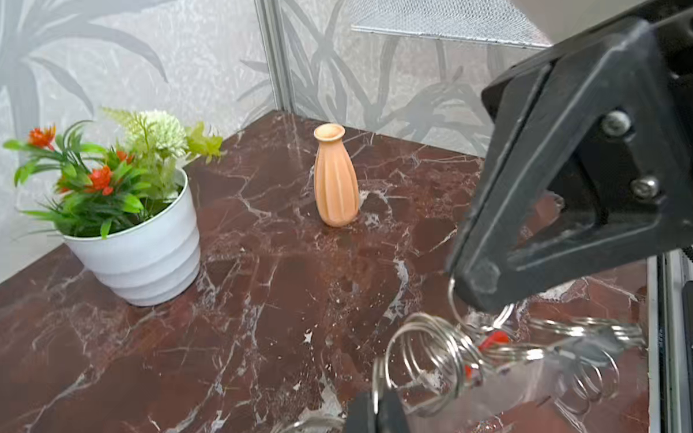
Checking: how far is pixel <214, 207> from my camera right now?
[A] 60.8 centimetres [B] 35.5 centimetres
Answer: [A] 60.8 centimetres
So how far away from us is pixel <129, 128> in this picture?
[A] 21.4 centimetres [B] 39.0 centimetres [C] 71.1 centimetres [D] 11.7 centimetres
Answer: [B] 39.0 centimetres
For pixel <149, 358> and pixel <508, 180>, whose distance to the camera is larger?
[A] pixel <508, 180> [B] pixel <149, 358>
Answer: [B] pixel <149, 358>
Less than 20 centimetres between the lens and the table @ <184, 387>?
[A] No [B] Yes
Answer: [A] No
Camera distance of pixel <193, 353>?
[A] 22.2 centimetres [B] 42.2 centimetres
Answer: [B] 42.2 centimetres
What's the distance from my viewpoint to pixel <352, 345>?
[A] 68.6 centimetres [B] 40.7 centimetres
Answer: [B] 40.7 centimetres
